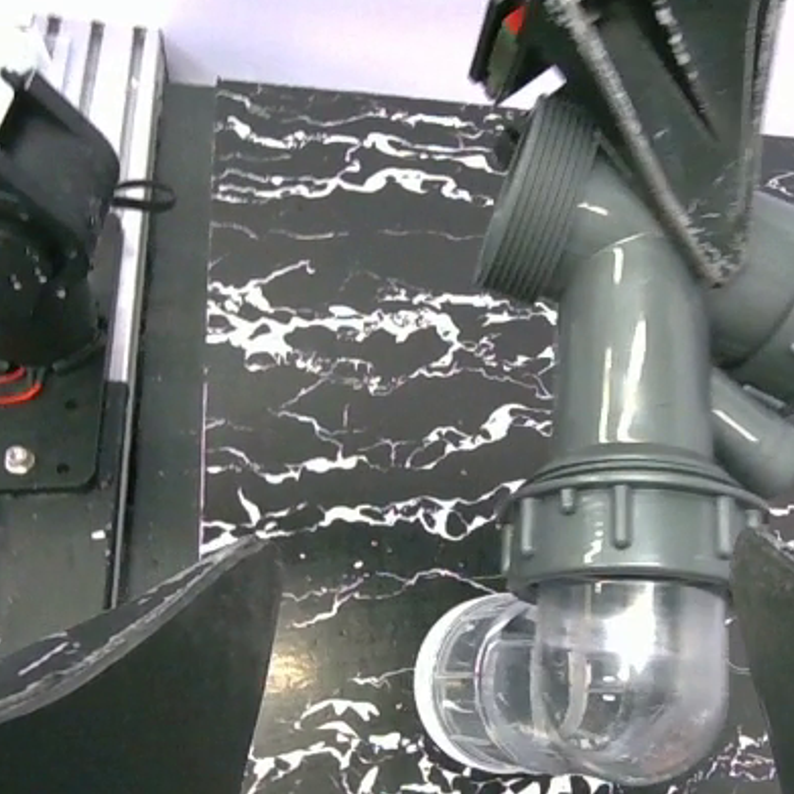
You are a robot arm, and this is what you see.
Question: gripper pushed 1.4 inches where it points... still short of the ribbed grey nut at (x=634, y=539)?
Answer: no

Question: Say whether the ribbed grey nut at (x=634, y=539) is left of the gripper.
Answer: no

